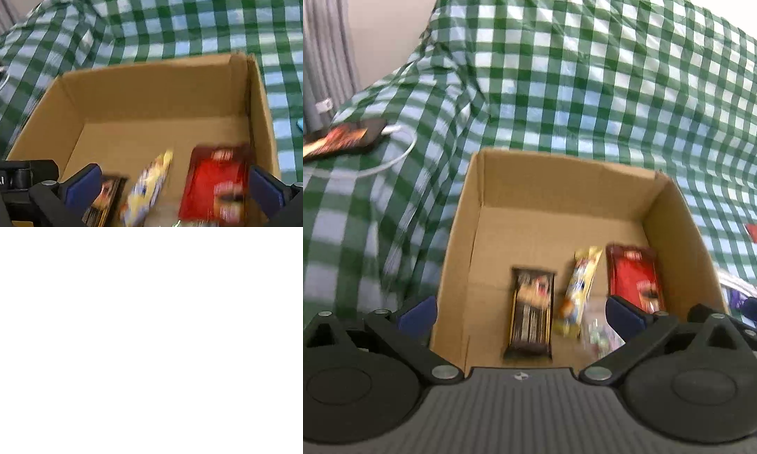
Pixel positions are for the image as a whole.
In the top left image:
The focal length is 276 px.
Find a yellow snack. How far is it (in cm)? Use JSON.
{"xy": [147, 189], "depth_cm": 30.4}
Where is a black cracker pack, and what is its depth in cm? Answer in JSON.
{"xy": [103, 206], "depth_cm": 30.0}
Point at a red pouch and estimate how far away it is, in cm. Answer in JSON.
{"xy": [217, 184], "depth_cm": 30.5}
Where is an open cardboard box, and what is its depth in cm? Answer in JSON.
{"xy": [142, 86], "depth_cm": 38.5}
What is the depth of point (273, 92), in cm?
44.9
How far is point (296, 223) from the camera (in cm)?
6.5
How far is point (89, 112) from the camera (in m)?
0.431
